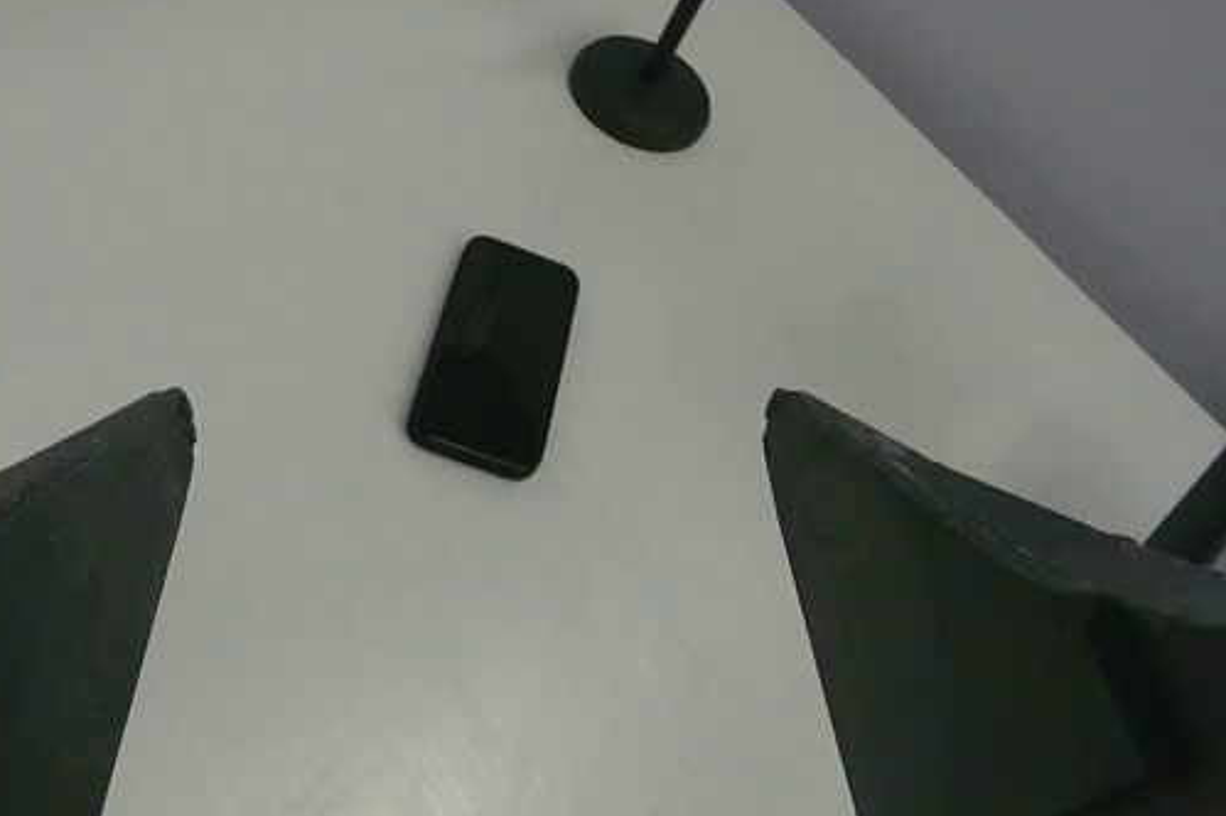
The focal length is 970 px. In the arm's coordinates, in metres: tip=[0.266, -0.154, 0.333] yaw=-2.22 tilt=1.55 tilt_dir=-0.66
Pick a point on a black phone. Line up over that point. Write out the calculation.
Black phone: pixel (495, 360)
Where the gripper would land: (255, 800)
Error right in the image: about 0.098 m
Error up in the image: about 0.226 m
Image right, in the arm's axes = (cos(yaw), sin(yaw)) = (cos(-2.22), sin(-2.22)) = (-0.605, -0.797)
Image up, in the arm's axes = (-sin(yaw), cos(yaw)) = (0.797, -0.605)
Move = error right * image right + error up * image up = 0.098 * (-0.605, -0.797) + 0.226 * (0.797, -0.605) = (0.121, -0.215) m
Target = tip + move = (0.266, -0.154) + (0.121, -0.215) = (0.387, -0.369) m
Distance to move = sqrt(0.121^2 + (-0.215)^2) = 0.247 m
Already lined up (within 0.02 m)? 0.247 >= 0.02, so no
